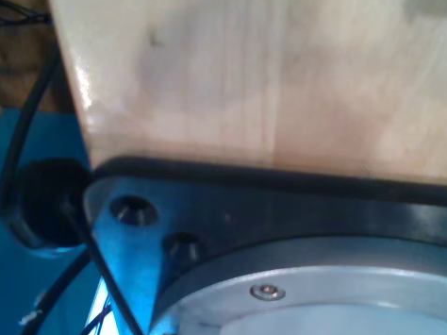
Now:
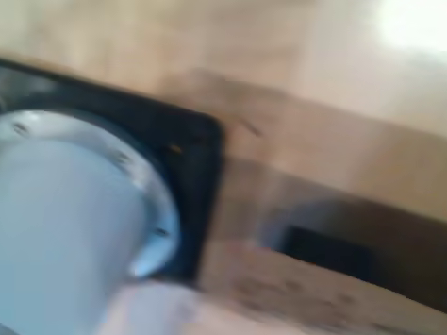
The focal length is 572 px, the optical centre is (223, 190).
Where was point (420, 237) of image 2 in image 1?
out of view
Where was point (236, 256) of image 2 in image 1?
out of view
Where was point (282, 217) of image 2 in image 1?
out of view
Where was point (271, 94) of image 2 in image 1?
out of view
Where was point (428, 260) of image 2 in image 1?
out of view
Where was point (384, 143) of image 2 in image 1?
out of view
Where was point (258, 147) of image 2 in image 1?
out of view
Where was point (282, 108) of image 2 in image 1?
out of view
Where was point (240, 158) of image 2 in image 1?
out of view
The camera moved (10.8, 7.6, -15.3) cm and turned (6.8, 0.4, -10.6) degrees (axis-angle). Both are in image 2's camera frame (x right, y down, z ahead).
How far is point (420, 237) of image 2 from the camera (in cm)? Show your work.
Match in image 1: out of view, so can't triangulate
Depth by eye ≈ 29.3 cm
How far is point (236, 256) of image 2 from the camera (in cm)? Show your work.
Match in image 1: out of view, so can't triangulate
Depth by eye ≈ 33.5 cm
